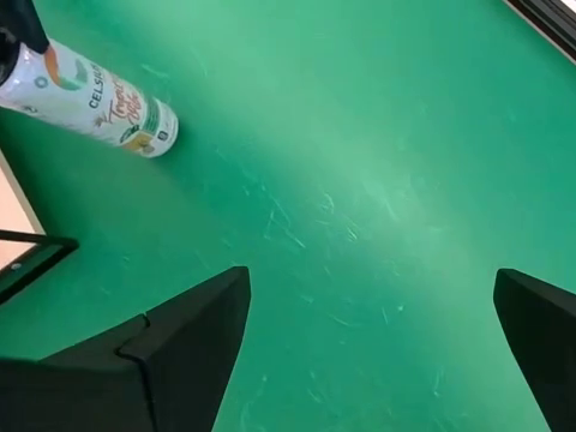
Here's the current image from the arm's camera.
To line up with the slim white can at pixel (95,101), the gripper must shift left.
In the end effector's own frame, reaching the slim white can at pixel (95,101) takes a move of 0.194 m left, 0.036 m up and 0.205 m forward.
